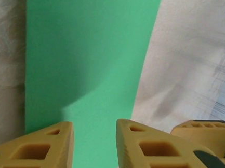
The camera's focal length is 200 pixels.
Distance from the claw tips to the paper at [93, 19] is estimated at 5.1cm.
